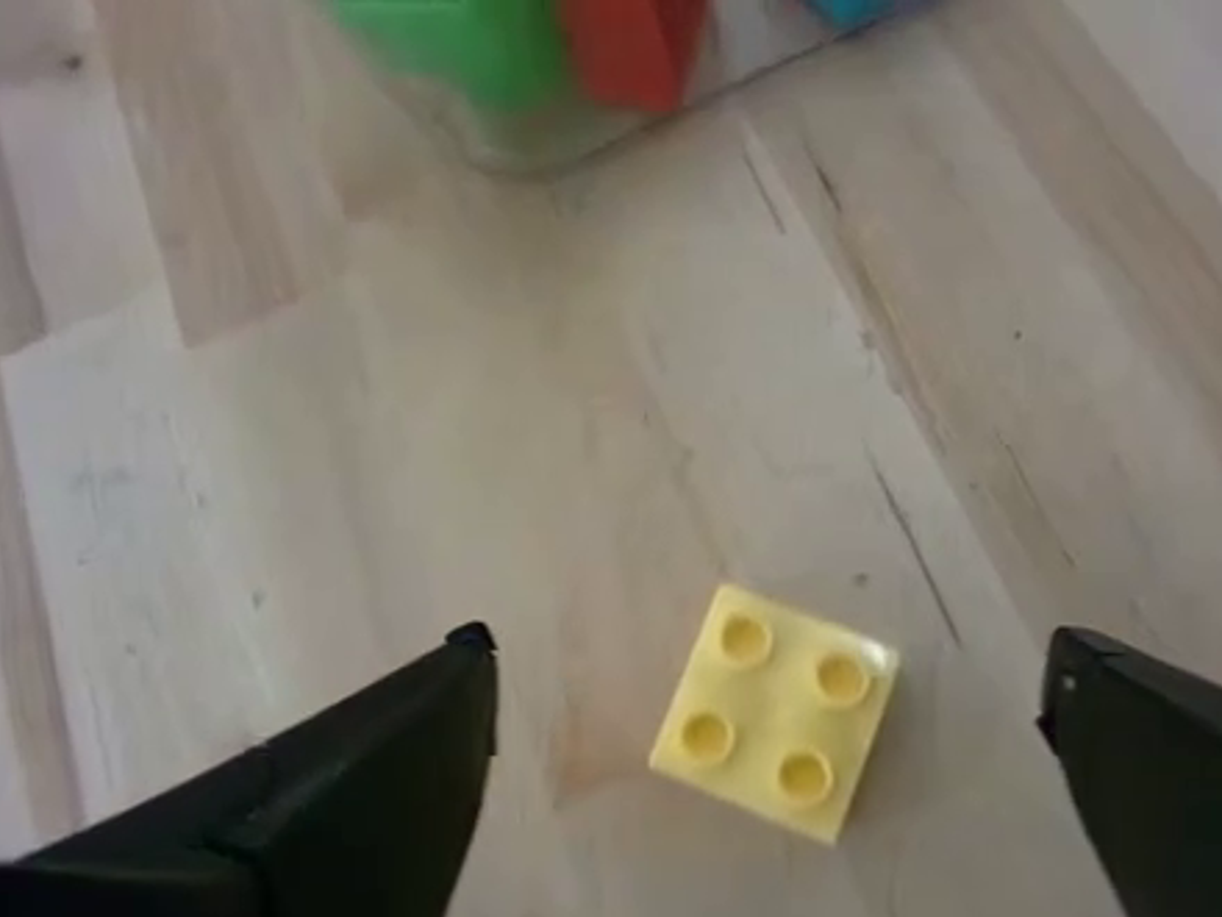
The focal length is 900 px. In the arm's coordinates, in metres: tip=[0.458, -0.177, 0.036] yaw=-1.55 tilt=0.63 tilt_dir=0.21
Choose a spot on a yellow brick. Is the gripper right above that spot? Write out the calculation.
Yellow brick: pixel (779, 707)
Going straight down, the gripper lands at: (790, 684)
Error right in the picture ≈ -0.002 m
Error up in the picture ≈ -0.003 m
Picture right, in the arm's axes = (cos(yaw), sin(yaw)) = (cos(-1.55), sin(-1.55)) = (0.021, -1.000)
Picture up, in the arm's axes = (-sin(yaw), cos(yaw)) = (1.000, 0.021)
Move = error right × picture right + error up × picture up = -0.002 × (0.021, -1.000) + (-0.003) × (1.000, 0.021) = (-0.003, 0.002) m
Goal = tip + move = (0.458, -0.177) + (-0.003, 0.002) = (0.455, -0.175) m
Length of the move = √((-0.003)² + 0.002²) = 0.004 m
Lined up (within 0.02 m)? 0.004 < 0.02, so yes
